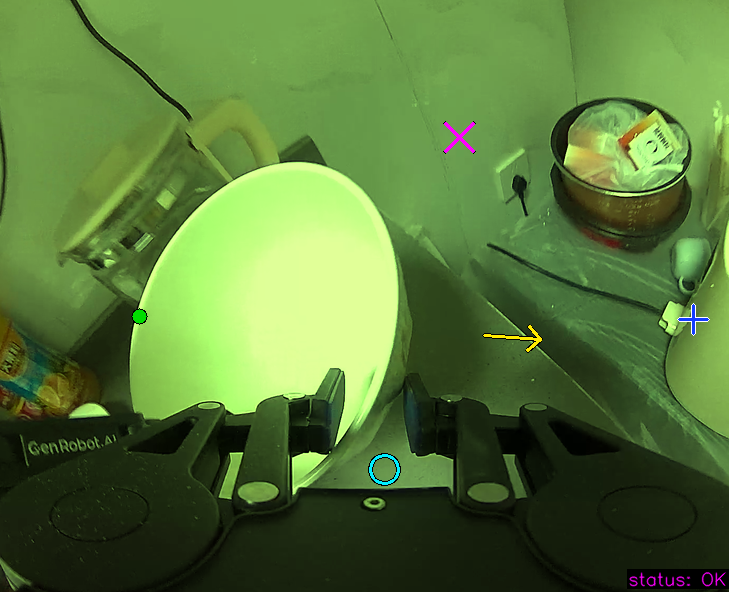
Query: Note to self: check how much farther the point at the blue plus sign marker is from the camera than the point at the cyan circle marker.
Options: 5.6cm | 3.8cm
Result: 5.6cm
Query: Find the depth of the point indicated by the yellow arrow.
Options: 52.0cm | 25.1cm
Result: 52.0cm
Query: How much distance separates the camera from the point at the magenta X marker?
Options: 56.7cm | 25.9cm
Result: 56.7cm
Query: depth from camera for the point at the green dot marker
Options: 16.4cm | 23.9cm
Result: 16.4cm
